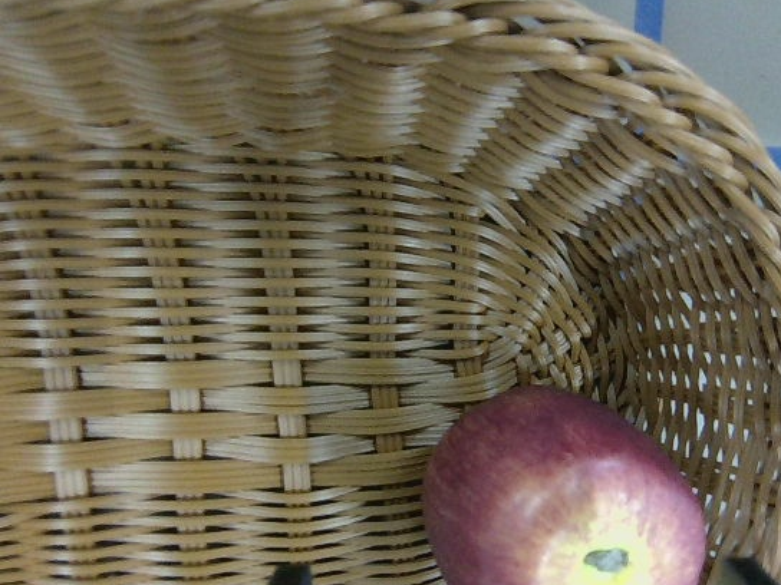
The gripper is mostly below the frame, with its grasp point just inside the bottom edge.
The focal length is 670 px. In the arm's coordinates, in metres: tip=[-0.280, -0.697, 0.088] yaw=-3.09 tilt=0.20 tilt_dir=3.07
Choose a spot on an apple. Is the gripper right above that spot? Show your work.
Apple: at (566, 525)
Where the gripper would land: (502, 559)
Gap right in the picture ≈ 0.015 m
Gap up in the picture ≈ 0.009 m
Picture right, in the arm's axes = (cos(yaw), sin(yaw)) = (cos(-3.09), sin(-3.09)) = (-0.999, -0.052)
Picture up, in the arm's axes = (-sin(yaw), cos(yaw)) = (0.052, -0.999)
Move = gap right × picture right + gap up × picture up = 0.015 × (-0.999, -0.052) + 0.009 × (0.052, -0.999) = (-0.015, -0.010) m
Target = tip + move = (-0.280, -0.697) + (-0.015, -0.010) = (-0.295, -0.707) m
Length of the move = √((-0.015)² + (-0.010)²) = 0.018 m
Lined up (within 0.02 m)? 0.018 < 0.02, so yes
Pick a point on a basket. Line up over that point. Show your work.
Basket: at (307, 221)
Where the gripper would land: (502, 559)
Gap right in the picture ≈ -0.045 m
Gap up in the picture ≈ 0.087 m
Picture right, in the arm's axes = (cos(yaw), sin(yaw)) = (cos(-3.09), sin(-3.09)) = (-0.999, -0.052)
Picture up, in the arm's axes = (-sin(yaw), cos(yaw)) = (0.052, -0.999)
Move = gap right × picture right + gap up × picture up = -0.045 × (-0.999, -0.052) + 0.087 × (0.052, -0.999) = (0.049, -0.085) m
Target = tip + move = (-0.280, -0.697) + (0.049, -0.085) = (-0.231, -0.782) m
Length of the move = √(0.049² + (-0.085)²) = 0.098 m
Already lined up (within 0.02 m)? 0.098 ≥ 0.02, so no
